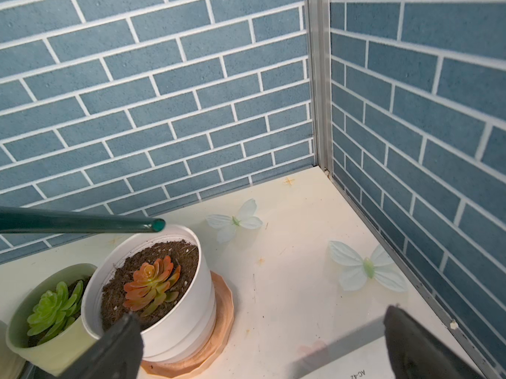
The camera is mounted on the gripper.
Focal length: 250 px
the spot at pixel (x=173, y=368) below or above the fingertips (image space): below
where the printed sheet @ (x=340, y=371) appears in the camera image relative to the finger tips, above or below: below
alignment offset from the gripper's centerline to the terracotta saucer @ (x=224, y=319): 4.5 cm left, 21.8 cm down
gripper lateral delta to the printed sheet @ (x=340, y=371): 7.9 cm right
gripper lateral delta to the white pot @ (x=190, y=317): 7.0 cm left
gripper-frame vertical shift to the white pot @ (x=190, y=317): 14.7 cm down
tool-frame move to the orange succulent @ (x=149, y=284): 12.0 cm left, 13.4 cm down, 13.6 cm forward
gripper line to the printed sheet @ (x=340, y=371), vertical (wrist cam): 17.4 cm down
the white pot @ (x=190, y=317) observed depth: 25.8 cm
